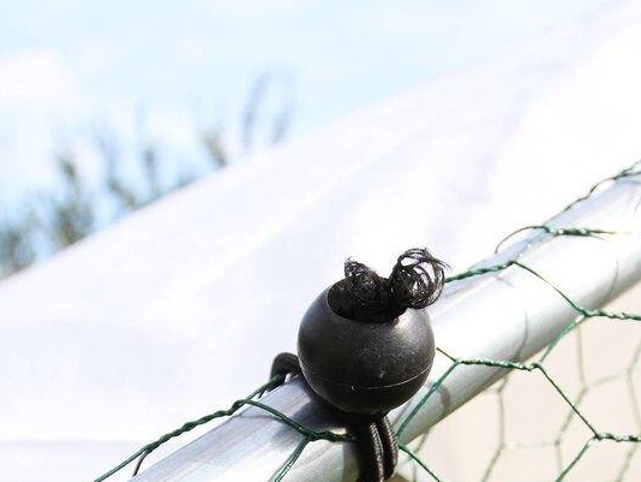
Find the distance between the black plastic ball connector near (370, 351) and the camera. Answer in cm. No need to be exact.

37 cm

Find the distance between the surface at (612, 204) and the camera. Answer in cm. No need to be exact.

46 cm

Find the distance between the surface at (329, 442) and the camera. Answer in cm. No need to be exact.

38 cm

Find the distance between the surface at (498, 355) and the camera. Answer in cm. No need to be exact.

42 cm

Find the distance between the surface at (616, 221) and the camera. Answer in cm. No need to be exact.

45 cm

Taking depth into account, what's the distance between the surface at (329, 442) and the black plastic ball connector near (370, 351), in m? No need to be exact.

0.03 m

